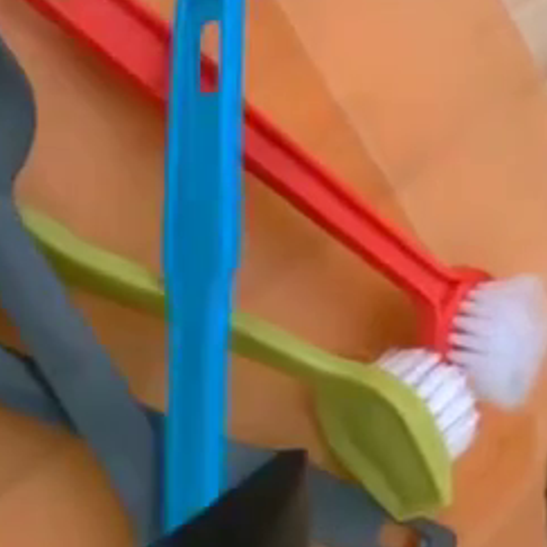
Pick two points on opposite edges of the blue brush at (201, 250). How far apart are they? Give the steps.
Real size ~ 1.8 cm
Edge pixels: (162, 249), (239, 251)
Apparent size = sqrt((239 - 162)**2 + (251 - 249)**2) = 77 px
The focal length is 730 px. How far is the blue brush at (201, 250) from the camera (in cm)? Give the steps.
Depth = focal length * real size / apparent size = 730 * 1.8 / 77 = 17.1 cm
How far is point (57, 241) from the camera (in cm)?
16.7
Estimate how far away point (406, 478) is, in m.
0.20
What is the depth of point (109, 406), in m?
0.17
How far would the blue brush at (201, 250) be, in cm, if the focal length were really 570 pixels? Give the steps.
Depth = focal length * real size / apparent size = 570 * 1.8 / 77 = 13.3 cm
